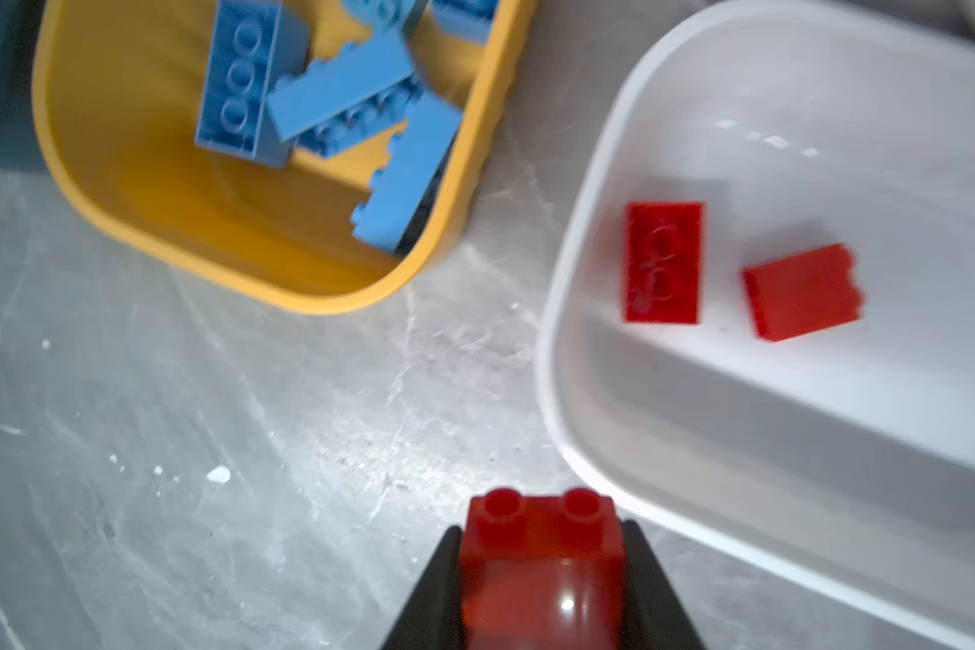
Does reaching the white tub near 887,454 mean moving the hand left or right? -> right
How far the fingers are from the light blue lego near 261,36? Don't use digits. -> eight inches
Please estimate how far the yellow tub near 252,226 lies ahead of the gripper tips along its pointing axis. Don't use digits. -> five inches
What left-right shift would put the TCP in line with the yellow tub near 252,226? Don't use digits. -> left by five inches
